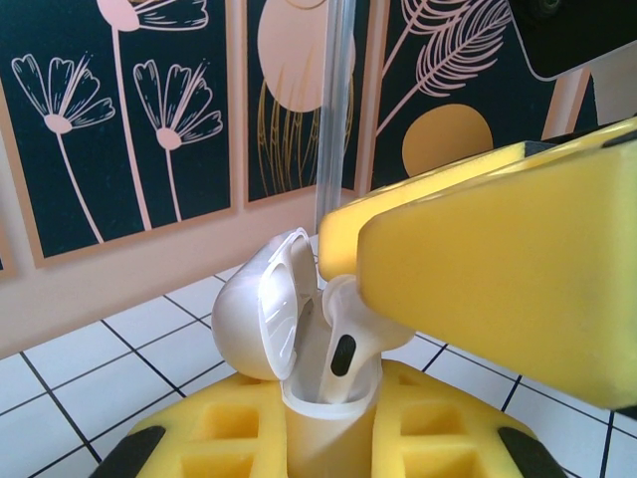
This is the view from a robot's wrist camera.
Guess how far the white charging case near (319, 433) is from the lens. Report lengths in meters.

0.071 m

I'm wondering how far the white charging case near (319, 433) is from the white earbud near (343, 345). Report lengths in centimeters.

1.6 cm

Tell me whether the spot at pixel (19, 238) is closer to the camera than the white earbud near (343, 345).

no

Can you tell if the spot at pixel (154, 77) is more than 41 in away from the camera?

no

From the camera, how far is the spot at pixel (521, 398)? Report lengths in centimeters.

47.5 cm

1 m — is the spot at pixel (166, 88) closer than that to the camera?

yes

